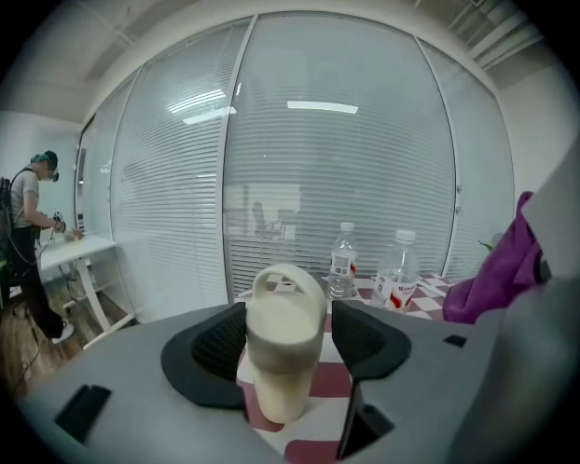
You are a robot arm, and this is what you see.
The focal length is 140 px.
Q1. The spot at x=301, y=112 and the spot at x=393, y=296: which one is nearer to the camera?
A1. The spot at x=393, y=296.

Q2. Are the camera and the spot at x=407, y=265 less than 90 millimetres apart? Write 1 for yes and 0 for no.
A2. 0

Q3. i need the depth for the spot at x=379, y=207
Roughly is fine.
A3. 504 millimetres.

Q4. What's the depth to the spot at x=299, y=197? Roughly is fine.
A4. 529 millimetres.

